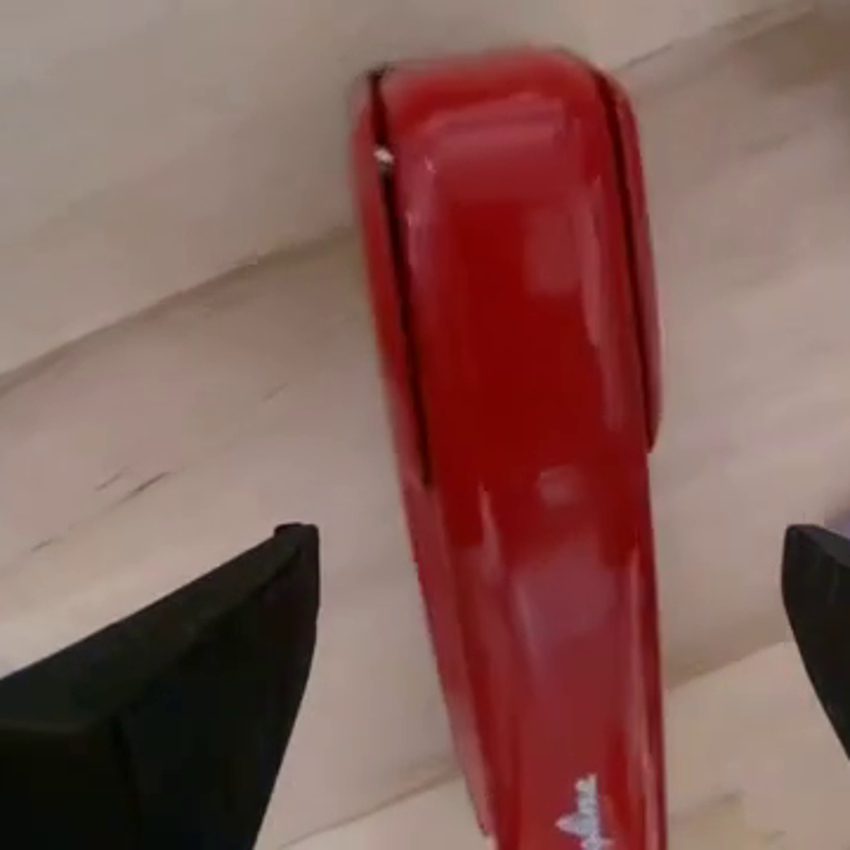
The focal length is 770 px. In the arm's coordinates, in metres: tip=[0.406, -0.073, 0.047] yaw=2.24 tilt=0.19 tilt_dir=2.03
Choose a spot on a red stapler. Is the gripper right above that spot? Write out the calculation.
Red stapler: at (520, 449)
Going straight down, the gripper lands at: (559, 563)
Gap right in the image ≈ -0.006 m
Gap up in the image ≈ 0.017 m
Image right, in the arm's axes = (cos(yaw), sin(yaw)) = (cos(2.24), sin(2.24)) = (-0.620, 0.784)
Image up, in the arm's axes = (-sin(yaw), cos(yaw)) = (-0.784, -0.620)
Move = gap right × image right + gap up × image up = -0.006 × (-0.620, 0.784) + 0.017 × (-0.784, -0.620) = (-0.010, -0.015) m
New position = tip + move = (0.406, -0.073) + (-0.010, -0.015) = (0.396, -0.088) m
Distance to move = √((-0.010)² + (-0.015)²) = 0.018 m
Lined up (within 0.02 m)? 0.018 < 0.02, so yes
